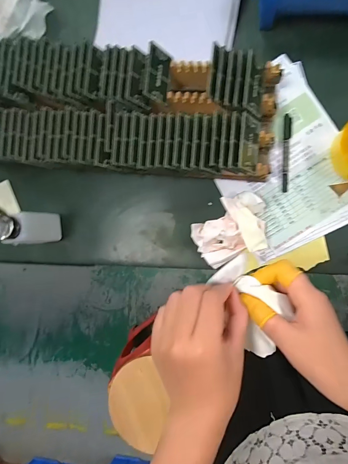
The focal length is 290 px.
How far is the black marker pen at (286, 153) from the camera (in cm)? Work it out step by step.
Edge pixels: (288, 113), (284, 193)
Real size across the line of sight ~ 14.4 cm
Size in the image = sqrt((288 - 284)**2 + (193 - 113)**2) = 80 px
Distance from the camera = focal length * real size / size in the image = 290 * 14.4 / 80 = 52.2 cm
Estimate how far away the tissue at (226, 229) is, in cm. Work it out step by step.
Edge pixels: (190, 235), (265, 205)
Real size across the line of sight ~ 14.2 cm
Size in the image = sqrt((265 - 190)**2 + (235 - 205)**2) = 81 px
Distance from the camera = focal length * real size / size in the image = 290 * 14.2 / 81 = 50.8 cm
